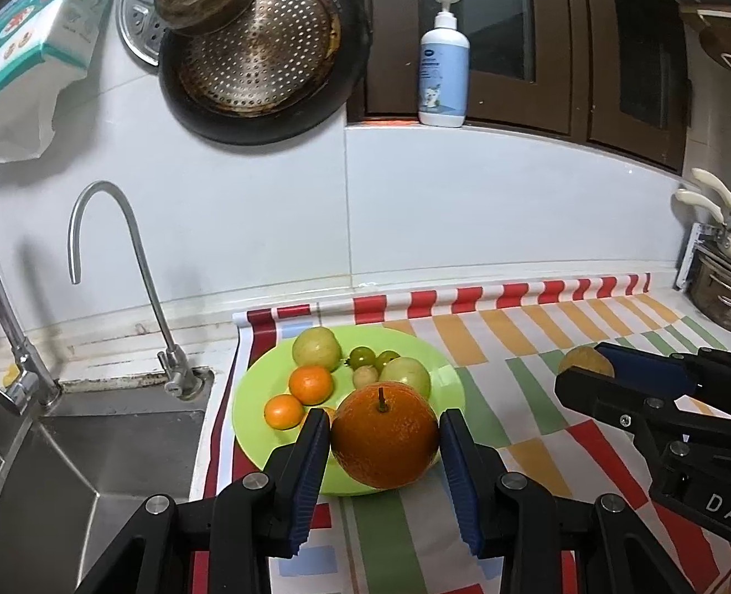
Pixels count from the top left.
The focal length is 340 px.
As for the orange at <384, 435> and the spot at pixel <107, 329>, the farther away is the spot at pixel <107, 329>.
Seen from the camera, the spot at pixel <361, 67> lies at a depth of 307 mm.
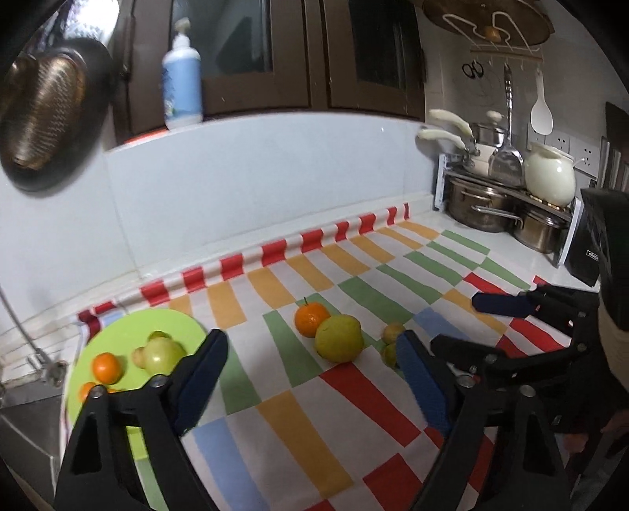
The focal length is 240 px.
As for the small green fruit at <388, 354> and the spot at pixel <138, 229>, the farther away is the spot at pixel <138, 229>.
Seen from the camera, the pump bottle at <182, 85> lies at a depth of 227 mm.
